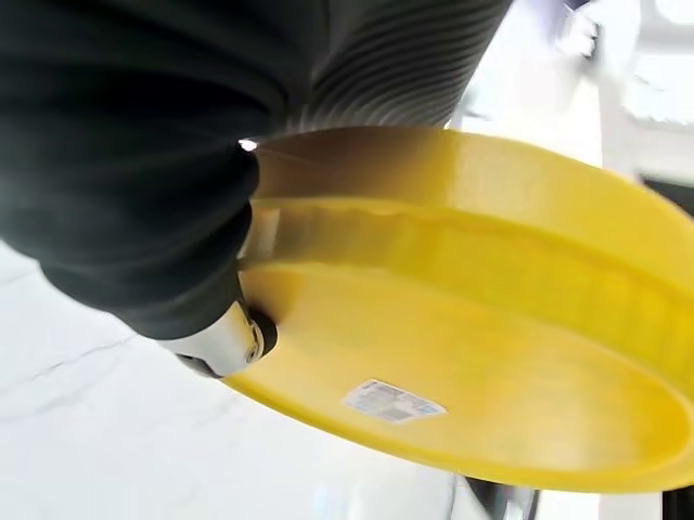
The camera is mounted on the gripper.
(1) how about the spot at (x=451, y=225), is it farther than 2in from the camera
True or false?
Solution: true
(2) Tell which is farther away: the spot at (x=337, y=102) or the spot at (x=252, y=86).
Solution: the spot at (x=337, y=102)
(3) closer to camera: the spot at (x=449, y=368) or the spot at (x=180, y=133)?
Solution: the spot at (x=180, y=133)
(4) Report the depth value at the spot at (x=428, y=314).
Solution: 4.2in
